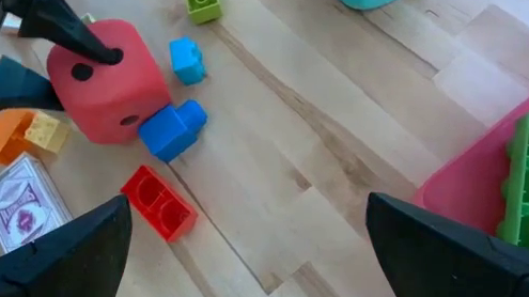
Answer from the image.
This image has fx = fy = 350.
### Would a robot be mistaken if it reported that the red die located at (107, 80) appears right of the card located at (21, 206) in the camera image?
No

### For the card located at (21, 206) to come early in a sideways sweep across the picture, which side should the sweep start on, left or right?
Left

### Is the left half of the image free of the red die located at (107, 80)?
No

